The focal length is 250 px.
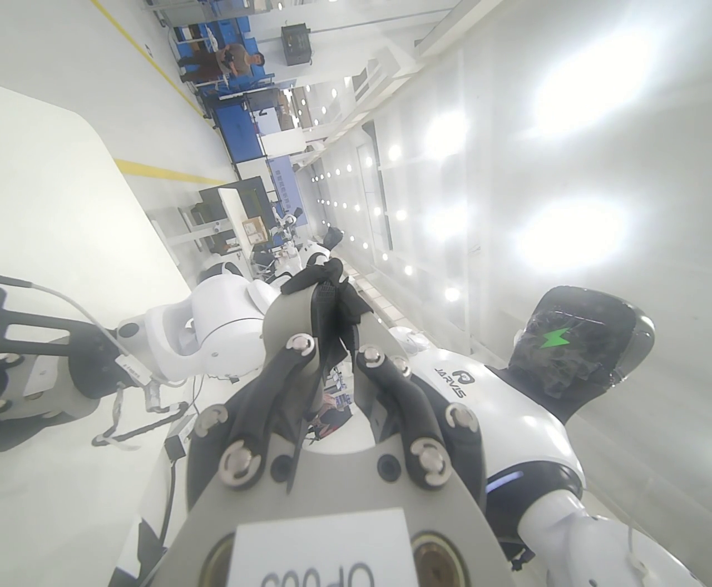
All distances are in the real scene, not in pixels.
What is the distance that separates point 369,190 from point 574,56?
5642mm

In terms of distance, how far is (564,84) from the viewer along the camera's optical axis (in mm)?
4565

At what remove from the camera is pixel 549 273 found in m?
5.852

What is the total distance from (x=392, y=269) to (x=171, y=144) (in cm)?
776.5

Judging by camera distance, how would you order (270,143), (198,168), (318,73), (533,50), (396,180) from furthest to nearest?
(396,180) > (270,143) > (318,73) > (533,50) > (198,168)

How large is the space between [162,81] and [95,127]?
2.675 meters

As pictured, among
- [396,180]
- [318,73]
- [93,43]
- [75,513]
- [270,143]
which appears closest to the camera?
[75,513]

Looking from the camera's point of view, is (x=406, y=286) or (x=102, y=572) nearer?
(x=102, y=572)

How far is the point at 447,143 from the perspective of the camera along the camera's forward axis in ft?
22.968

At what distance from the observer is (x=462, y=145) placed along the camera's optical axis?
681.3cm

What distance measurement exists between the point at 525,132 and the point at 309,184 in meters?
6.138

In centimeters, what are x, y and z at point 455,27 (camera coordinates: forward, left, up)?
(552.3, -252.6, 588.6)

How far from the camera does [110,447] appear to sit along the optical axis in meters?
0.364

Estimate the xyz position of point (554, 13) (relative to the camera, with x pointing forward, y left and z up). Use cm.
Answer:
(436.6, -373.4, 491.2)

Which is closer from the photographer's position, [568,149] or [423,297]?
[568,149]

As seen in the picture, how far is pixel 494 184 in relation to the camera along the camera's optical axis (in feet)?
21.280

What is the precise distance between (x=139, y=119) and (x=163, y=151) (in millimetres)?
353

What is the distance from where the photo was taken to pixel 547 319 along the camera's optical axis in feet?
1.648

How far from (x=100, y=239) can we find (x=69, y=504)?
42.8cm

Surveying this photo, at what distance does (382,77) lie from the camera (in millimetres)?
7063

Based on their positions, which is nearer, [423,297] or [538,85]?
[538,85]

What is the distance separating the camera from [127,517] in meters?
0.351

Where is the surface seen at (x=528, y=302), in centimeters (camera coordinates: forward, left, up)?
(648.1, -485.5, -27.3)
